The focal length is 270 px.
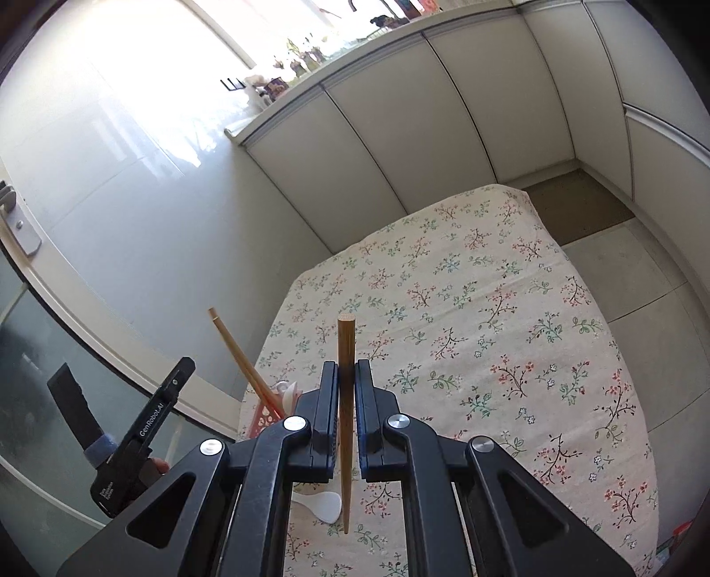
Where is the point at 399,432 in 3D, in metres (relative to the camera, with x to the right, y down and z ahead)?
(0.015, 0.036, 0.068)

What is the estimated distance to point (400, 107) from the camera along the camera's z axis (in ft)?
2.457

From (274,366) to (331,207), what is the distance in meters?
0.768

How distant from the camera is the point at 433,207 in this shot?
564 mm

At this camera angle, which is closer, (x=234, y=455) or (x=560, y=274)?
(x=234, y=455)

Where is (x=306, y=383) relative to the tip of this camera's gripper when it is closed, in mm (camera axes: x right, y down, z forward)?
(-71, 110, 330)

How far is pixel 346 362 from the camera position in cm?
11.0

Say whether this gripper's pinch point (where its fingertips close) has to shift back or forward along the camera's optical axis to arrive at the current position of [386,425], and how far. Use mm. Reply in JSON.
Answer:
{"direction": "back", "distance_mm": 58}

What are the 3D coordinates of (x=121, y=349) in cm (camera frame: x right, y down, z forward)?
(-36.2, 8.0, 32.2)

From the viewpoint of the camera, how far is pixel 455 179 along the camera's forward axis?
2.997 feet

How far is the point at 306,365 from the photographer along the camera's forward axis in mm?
493

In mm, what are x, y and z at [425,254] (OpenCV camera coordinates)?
(150, -88, 499)

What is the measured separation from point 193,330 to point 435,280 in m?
0.549

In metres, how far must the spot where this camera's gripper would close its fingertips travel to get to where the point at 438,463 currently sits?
0.077

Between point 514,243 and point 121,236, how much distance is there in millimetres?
806

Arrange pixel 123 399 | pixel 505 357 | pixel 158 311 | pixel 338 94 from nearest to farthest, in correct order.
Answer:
pixel 505 357
pixel 123 399
pixel 158 311
pixel 338 94

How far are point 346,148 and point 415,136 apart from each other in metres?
0.255

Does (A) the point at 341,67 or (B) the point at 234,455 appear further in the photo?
(A) the point at 341,67

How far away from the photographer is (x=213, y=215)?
2.391ft

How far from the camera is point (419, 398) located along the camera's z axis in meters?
0.324

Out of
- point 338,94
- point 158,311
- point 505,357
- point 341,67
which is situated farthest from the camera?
point 338,94

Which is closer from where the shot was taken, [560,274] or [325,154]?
[560,274]

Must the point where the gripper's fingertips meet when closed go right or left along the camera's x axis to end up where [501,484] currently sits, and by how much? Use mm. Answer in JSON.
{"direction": "right", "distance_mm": 37}

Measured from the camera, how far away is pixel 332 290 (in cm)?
60.5

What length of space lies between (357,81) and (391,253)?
65.3 cm

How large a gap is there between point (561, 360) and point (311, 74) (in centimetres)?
101.6

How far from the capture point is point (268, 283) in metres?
0.861
